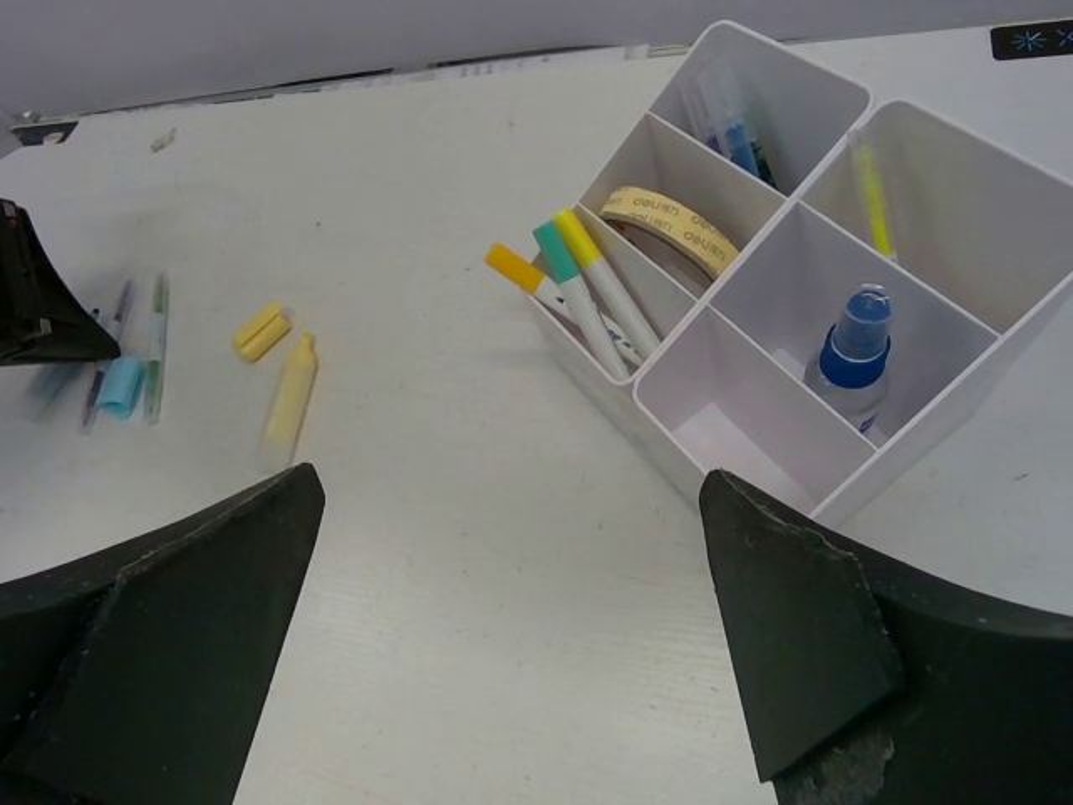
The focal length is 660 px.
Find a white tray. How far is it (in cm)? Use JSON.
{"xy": [978, 280], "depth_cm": 27.0}
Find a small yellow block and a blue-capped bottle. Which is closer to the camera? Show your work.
Small yellow block: pixel (270, 326), depth ~ 46.7 cm
Blue-capped bottle: pixel (847, 373), depth ~ 24.2 cm
Depths: 24.2 < 46.7
Closer to the camera: blue-capped bottle
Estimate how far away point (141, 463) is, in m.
0.455
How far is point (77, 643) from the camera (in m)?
0.072
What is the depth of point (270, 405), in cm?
44.6
